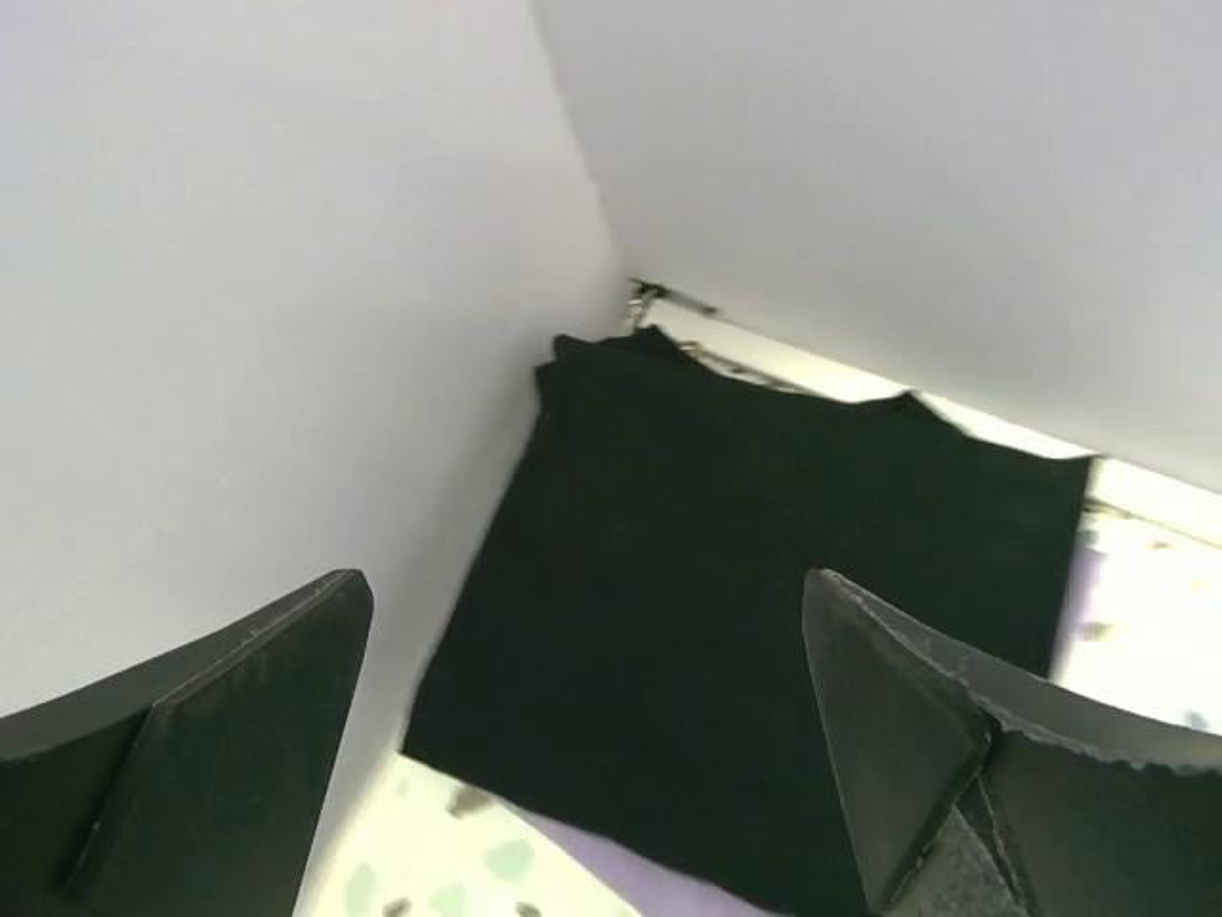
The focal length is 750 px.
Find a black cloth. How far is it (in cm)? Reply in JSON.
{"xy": [617, 682], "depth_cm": 33.8}
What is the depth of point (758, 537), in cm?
35.1
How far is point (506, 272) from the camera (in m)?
0.352
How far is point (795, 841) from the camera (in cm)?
29.7
